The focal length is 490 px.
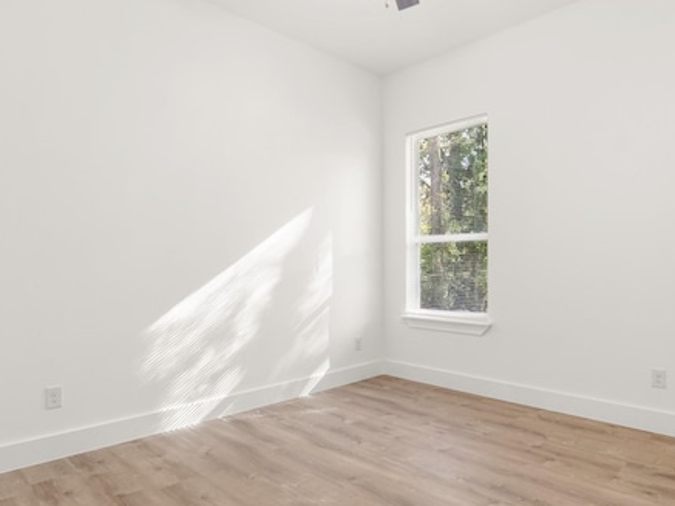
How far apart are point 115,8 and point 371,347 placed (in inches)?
123

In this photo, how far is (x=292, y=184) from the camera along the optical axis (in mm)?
3820

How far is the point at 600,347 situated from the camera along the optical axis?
3.08m

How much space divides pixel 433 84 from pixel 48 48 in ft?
9.01

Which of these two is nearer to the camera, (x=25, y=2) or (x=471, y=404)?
(x=25, y=2)

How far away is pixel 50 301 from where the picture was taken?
8.71ft

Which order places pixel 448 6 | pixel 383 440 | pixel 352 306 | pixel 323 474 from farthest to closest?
pixel 352 306, pixel 448 6, pixel 383 440, pixel 323 474

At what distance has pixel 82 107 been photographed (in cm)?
280

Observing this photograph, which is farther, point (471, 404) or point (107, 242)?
point (471, 404)

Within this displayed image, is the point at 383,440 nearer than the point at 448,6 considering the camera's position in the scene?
Yes

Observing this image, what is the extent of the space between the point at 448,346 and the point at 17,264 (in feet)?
9.73

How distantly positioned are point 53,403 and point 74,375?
0.17 m

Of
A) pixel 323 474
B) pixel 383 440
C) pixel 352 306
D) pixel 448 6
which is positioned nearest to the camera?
pixel 323 474

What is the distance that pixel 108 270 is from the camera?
287 cm

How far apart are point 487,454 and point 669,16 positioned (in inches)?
107

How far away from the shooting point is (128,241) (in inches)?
116

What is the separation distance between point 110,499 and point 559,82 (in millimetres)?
3564

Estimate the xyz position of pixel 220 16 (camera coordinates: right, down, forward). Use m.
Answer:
(-0.78, -1.59, 3.43)

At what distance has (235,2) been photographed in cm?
337

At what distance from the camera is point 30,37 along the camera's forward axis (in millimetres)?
2642

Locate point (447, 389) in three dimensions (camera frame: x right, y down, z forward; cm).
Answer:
(89, 111, 390)

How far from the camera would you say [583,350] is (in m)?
3.16

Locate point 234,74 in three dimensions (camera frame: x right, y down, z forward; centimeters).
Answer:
(-71, -123, 350)
